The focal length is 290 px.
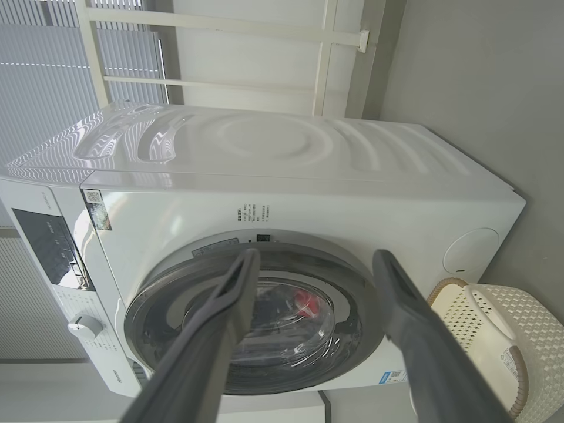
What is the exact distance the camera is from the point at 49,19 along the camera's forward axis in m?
1.190

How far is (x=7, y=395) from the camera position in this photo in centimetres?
198.2

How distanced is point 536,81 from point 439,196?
268mm

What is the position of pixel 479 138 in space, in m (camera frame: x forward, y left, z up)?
(0.581, -0.414, 0.154)

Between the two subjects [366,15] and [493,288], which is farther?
[366,15]

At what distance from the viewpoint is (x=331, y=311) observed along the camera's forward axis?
562 mm

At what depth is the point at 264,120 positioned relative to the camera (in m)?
0.712

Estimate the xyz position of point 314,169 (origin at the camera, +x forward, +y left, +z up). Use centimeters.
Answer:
(47.7, -5.4, 6.8)

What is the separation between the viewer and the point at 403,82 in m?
0.929

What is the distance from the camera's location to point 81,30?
1.128 metres

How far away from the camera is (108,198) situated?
39.1 centimetres

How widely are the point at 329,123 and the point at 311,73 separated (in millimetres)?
612

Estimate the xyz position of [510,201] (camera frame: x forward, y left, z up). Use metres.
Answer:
(0.433, -0.368, 0.018)

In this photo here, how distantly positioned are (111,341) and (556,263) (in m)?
0.777

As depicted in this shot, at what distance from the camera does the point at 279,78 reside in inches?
49.49

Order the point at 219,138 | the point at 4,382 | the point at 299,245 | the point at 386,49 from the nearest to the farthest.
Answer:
the point at 299,245, the point at 219,138, the point at 386,49, the point at 4,382

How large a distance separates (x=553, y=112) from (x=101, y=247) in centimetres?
71.1

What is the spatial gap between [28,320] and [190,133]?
229.6cm

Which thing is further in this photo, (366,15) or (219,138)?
(366,15)

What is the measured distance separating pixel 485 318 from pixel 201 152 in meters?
0.492

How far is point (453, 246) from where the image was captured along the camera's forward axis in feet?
1.533

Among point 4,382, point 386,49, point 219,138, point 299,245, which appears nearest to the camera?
point 299,245

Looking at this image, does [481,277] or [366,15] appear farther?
[366,15]
